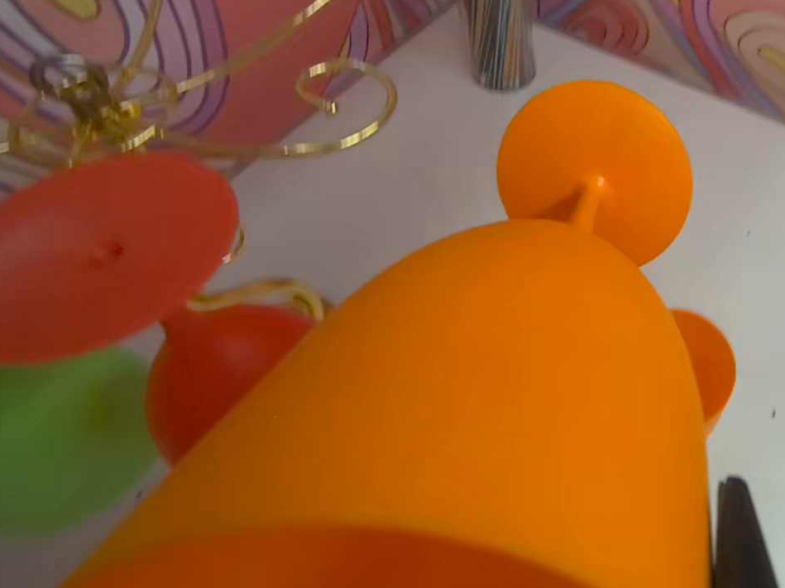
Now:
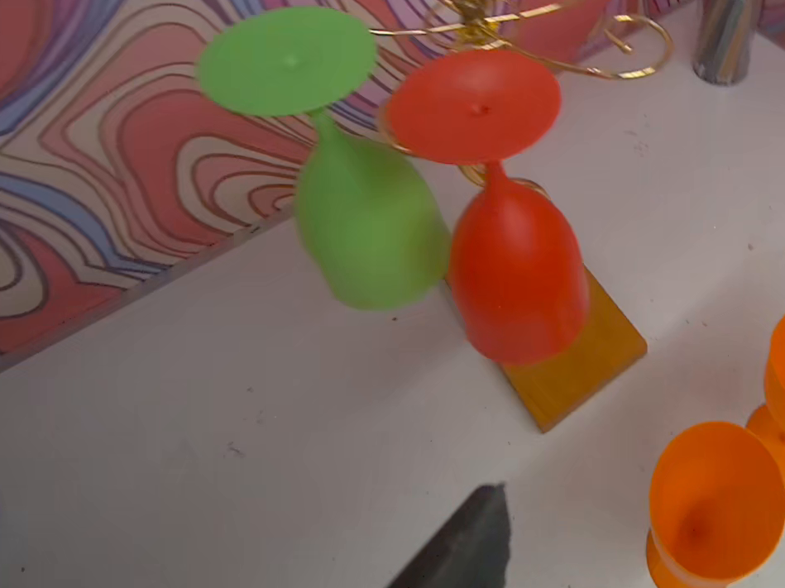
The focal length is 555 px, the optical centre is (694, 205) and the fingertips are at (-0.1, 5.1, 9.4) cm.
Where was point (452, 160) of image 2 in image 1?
[70, 345]
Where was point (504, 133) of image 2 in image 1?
[162, 274]
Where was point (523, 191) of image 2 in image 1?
[232, 315]
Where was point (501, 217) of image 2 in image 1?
[208, 361]
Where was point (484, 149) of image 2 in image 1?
[133, 308]
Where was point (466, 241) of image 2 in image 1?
[161, 403]
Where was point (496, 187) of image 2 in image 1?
[185, 331]
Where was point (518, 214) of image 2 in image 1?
[235, 341]
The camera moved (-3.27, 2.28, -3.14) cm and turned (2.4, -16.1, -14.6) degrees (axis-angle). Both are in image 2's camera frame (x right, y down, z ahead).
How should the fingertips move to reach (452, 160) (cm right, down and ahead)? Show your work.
Match in image 1: (70, 345)
Lens distortion: small
With the camera's turn undone = (70, 345) rotated by (-2.4, 16.1, 14.6) degrees = (328, 226)
Disparity in x = 328 - 452 = -124 px
Pixels from centre = 328 - 694 = -366 px
Depth = (focal length * move right - pixels from centre * move ahead) / disparity = (555 * (-3.27) - (-366) * (-3.14)) / (-124) = (-1814.85 - 1149.24) / (-124) = -2964.09 / (-124) = 23.9 cm
Right of the camera ≈ -10.5 cm
Down from the camera ≈ -1.8 cm
Offset = (right, down, depth) - fingertips = (-10.5, -1.8, 23.9) - (-0.1, 5.1, 9.4) = (-10.4, -6.9, 14.5) cm
Between the fingers? no
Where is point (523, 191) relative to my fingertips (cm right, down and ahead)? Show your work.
Match in image 1: (232, 315)
Lens distortion: small
With the camera's turn undone = (232, 315) rotated by (-2.4, 16.1, 14.6) degrees = (436, 236)
Disparity in x = 436 - 523 = -87 px
Pixels from centre = 436 - 694 = -258 px
Depth = (focal length * move right - pixels from centre * move ahead) / disparity = (555 * (-3.27) - (-258) * (-3.14)) / (-87) = (-1814.85 - 810.12) / (-87) = -2624.97 / (-87) = 30.2 cm
Right of the camera = (x - centre x) * depth / focal length = (523 - 694) * 30.2 / 555 = -9.3 cm
Down from the camera = (y - centre y) * depth / focal length = (191 - 205) * 30.2 / 555 = -0.8 cm
Offset = (right, down, depth) - fingertips = (-9.3, -0.8, 30.2) - (-0.1, 5.1, 9.4) = (-9.2, -5.9, 20.8) cm
Between the fingers? no
